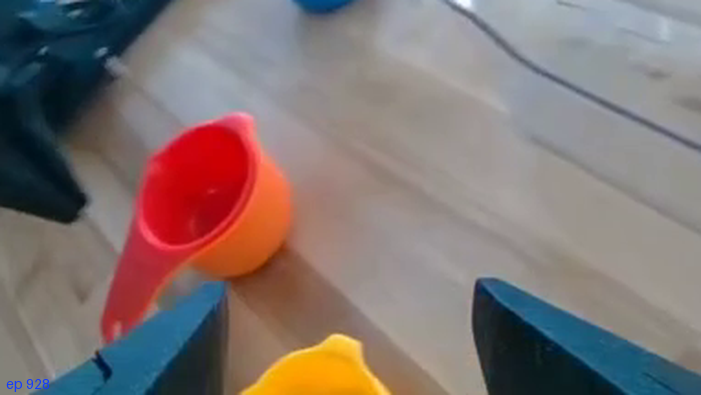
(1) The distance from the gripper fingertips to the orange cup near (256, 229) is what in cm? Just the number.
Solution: 22.3
